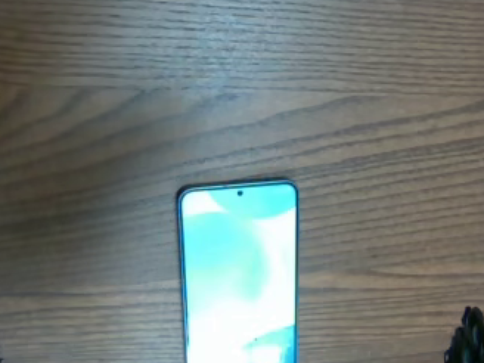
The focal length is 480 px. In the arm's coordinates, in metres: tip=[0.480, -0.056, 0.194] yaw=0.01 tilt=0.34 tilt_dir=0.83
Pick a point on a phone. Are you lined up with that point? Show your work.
Phone: at (236, 219)
Going straight down, the gripper lands at: (151, 160)
Error right in the image: about 0.050 m
Error up in the image: about -0.035 m
Image right, in the arm's axes = (cos(yaw), sin(yaw)) = (cos(0.01), sin(0.01)) = (1.000, 0.010)
Image up, in the arm's axes = (-sin(yaw), cos(yaw)) = (-0.010, 1.000)
Move = error right * image right + error up * image up = 0.050 * (1.000, 0.010) + (-0.035) * (-0.010, 1.000) = (0.050, -0.035) m
New position = tip + move = (0.480, -0.056) + (0.050, -0.035) = (0.530, -0.091) m
Distance to move = sqrt(0.050^2 + (-0.035)^2) = 0.061 m
Lined up (within 0.02 m)? 0.061 >= 0.02, so no
